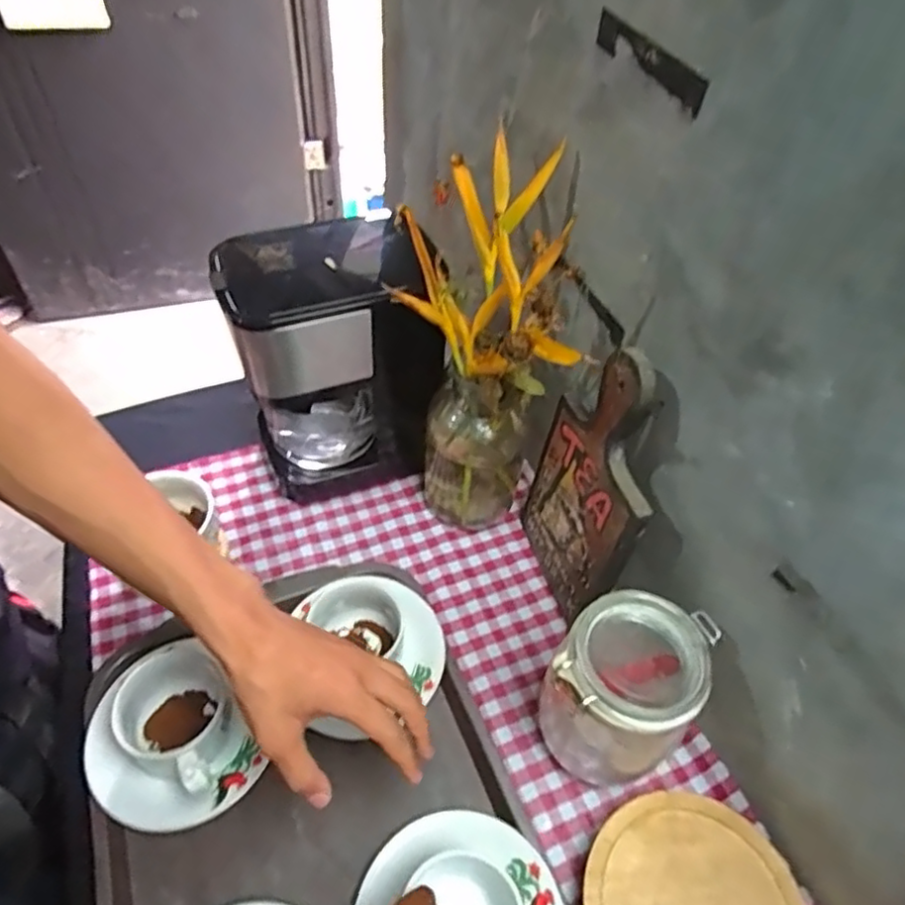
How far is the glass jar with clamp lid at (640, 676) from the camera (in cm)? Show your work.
Opposite edges: (669, 600), (579, 780)
True size ~ 15.9 cm
Apparent size = sqrt((669 - 579)**2 + (780 - 600)**2) = 201 px
Focal length ~ 650 px
Distance from the camera = focal length * true size / apparent size = 650 * 15.9 / 201 = 51.4 cm
